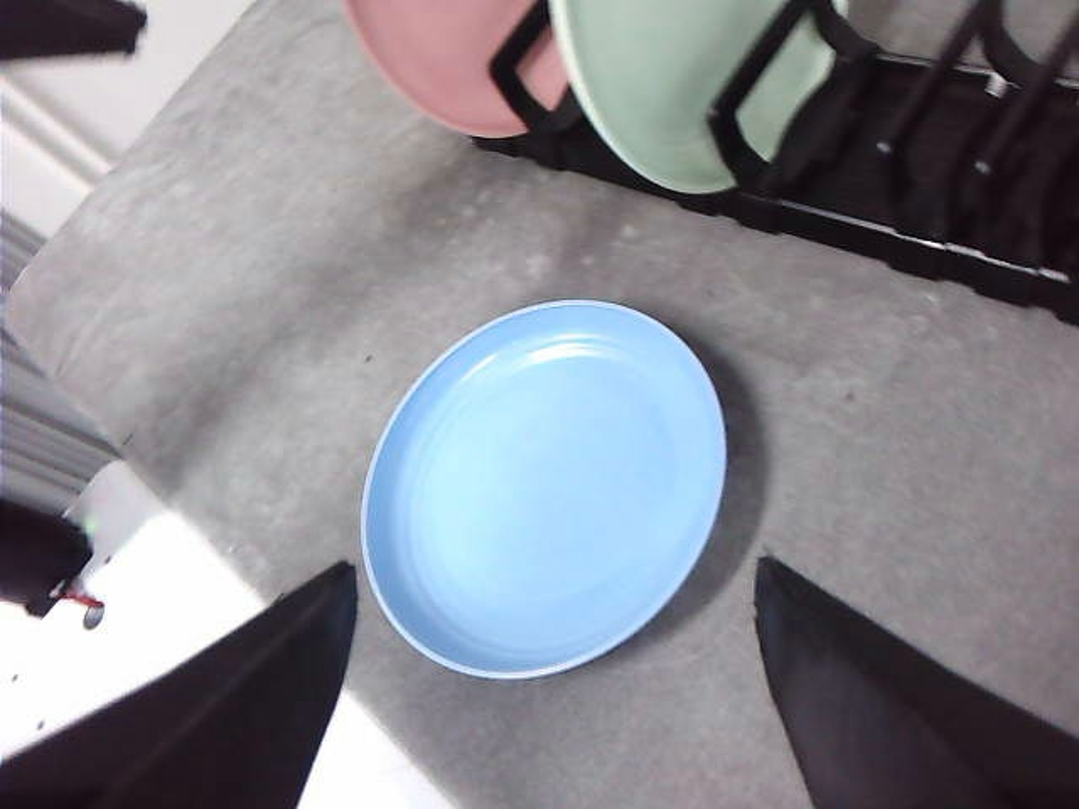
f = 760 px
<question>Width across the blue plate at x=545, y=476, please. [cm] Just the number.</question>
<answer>19.5</answer>
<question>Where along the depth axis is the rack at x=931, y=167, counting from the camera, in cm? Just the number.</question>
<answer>37.3</answer>
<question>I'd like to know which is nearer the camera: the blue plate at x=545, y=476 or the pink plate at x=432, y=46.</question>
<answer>blue plate</answer>
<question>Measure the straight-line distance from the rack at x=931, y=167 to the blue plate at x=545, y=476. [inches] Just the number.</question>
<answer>9.6</answer>
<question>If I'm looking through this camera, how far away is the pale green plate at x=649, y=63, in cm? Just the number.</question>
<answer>37.7</answer>
